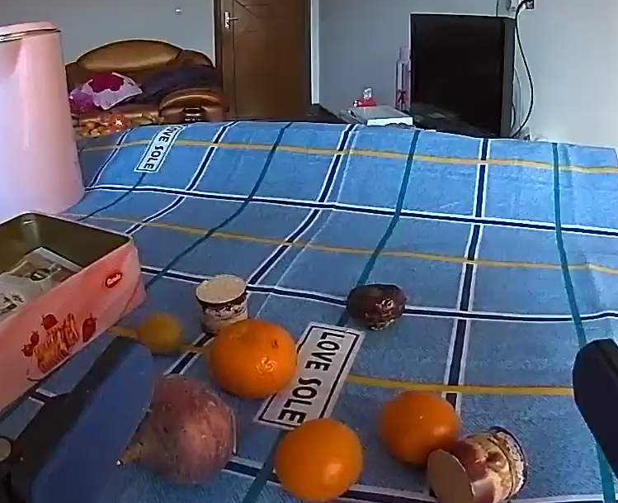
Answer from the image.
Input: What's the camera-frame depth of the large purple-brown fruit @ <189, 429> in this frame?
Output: About 198 millimetres.
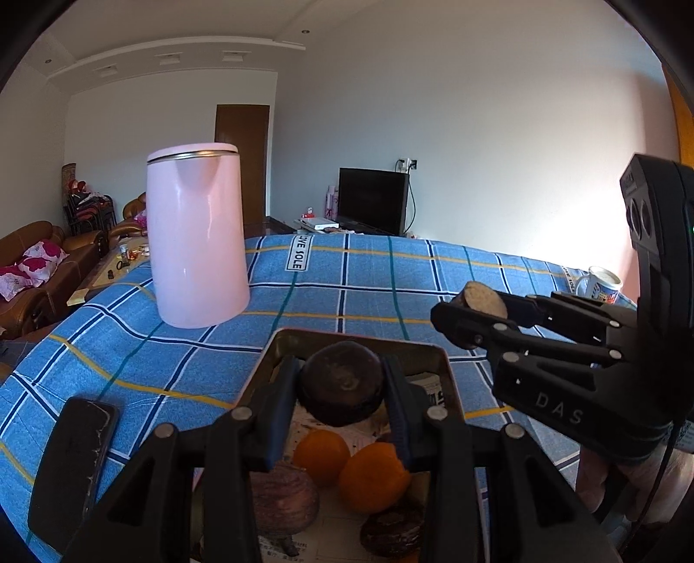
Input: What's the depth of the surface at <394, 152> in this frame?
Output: About 1752 millimetres.
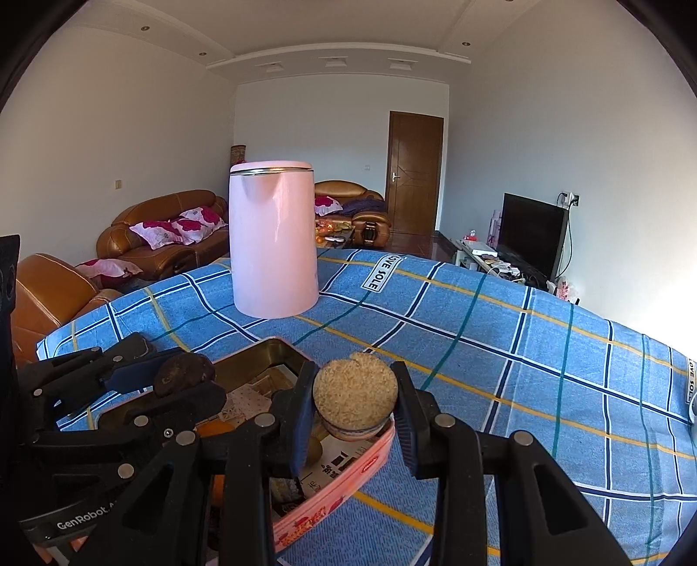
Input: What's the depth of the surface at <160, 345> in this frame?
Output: About 289 millimetres.
